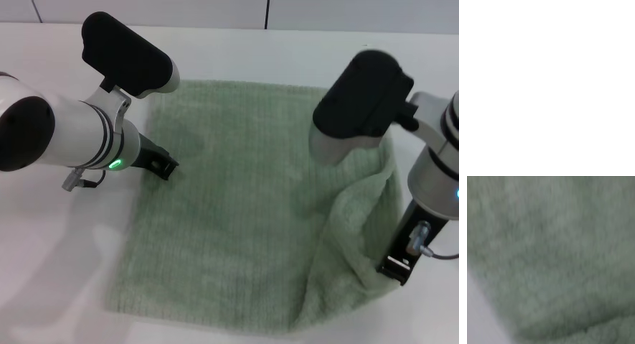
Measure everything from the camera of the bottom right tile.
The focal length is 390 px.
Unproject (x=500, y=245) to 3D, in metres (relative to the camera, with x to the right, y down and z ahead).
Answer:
(-0.030, -0.009, 0.243)

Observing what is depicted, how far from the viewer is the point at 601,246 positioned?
23.5 cm

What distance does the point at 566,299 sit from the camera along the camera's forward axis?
0.777ft

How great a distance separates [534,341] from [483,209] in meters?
0.09

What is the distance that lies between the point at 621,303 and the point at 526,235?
7.0 centimetres

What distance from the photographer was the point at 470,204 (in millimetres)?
246

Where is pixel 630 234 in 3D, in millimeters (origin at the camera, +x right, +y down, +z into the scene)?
(47, -15, 233)

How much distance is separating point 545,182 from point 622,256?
64mm

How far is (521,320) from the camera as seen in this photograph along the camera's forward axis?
0.786 feet

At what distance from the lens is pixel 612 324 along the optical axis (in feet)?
0.75

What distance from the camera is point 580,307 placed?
235 millimetres

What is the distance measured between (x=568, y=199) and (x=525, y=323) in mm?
80

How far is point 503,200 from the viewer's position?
0.798 feet

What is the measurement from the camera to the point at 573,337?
232 millimetres

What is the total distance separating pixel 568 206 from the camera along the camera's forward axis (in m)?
0.24

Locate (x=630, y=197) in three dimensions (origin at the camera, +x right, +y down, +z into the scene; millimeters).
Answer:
(47, -38, 234)

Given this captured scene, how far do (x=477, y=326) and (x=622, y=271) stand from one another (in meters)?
0.10

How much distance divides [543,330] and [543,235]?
2.26 inches
